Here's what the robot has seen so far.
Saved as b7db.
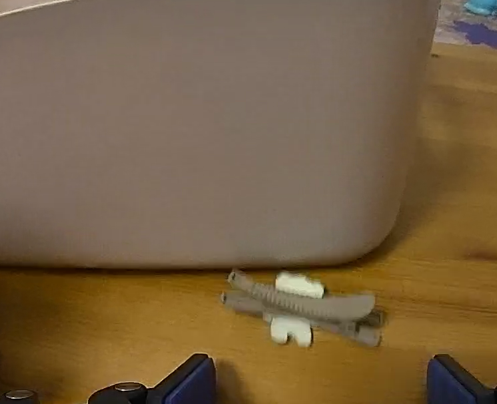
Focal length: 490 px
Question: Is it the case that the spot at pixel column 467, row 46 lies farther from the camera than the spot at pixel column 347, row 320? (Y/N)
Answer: Y.

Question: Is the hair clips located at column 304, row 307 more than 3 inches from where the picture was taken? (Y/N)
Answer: Y.

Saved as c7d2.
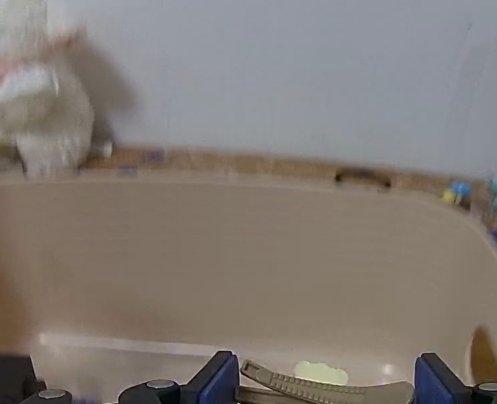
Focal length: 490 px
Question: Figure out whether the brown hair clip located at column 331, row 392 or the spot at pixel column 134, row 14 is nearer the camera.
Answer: brown hair clip located at column 331, row 392

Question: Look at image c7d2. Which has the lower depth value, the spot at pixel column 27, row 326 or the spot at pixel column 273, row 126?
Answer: spot at pixel column 27, row 326

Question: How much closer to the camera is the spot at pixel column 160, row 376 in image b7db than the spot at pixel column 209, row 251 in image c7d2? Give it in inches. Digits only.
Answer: 4.3

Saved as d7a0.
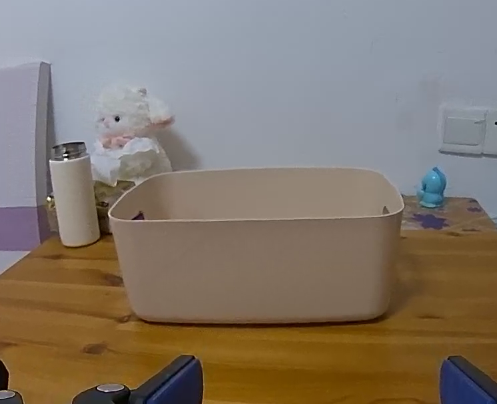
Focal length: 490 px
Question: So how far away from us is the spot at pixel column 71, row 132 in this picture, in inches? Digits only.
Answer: 39.1

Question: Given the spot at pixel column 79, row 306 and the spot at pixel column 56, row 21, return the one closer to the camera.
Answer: spot at pixel column 79, row 306

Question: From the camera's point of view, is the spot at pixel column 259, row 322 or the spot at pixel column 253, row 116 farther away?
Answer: spot at pixel column 253, row 116

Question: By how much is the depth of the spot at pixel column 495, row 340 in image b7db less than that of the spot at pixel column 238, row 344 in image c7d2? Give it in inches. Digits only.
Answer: 5.3

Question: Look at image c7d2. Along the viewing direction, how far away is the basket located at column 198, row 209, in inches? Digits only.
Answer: 10.3

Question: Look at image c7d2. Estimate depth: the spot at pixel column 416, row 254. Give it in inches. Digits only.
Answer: 9.7

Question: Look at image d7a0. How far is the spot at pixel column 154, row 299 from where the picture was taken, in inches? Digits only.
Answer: 18.8

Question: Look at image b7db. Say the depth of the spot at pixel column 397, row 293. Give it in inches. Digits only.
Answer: 7.2

